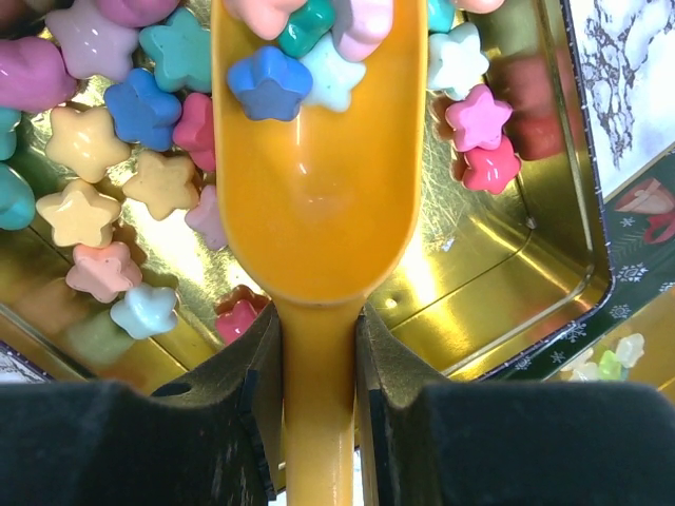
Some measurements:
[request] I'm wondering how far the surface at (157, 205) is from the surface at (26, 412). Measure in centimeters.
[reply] 11cm
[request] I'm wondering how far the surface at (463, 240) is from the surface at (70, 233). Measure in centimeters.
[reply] 15cm
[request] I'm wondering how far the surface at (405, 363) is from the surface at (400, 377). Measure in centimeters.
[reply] 1cm
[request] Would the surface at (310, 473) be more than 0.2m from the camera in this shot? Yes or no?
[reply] no
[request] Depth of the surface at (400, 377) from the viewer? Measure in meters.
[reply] 0.08m
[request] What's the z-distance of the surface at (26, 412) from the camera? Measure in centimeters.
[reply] 3cm
